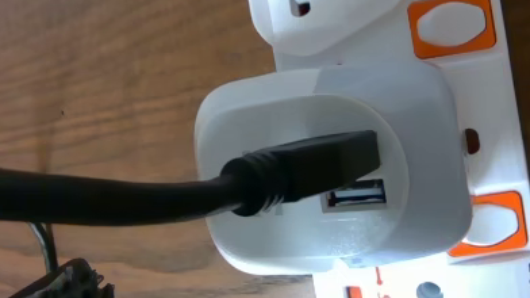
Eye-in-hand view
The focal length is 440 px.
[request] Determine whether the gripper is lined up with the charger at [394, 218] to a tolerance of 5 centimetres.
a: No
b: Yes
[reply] b
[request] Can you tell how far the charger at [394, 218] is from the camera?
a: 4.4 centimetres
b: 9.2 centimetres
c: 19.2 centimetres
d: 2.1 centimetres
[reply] b
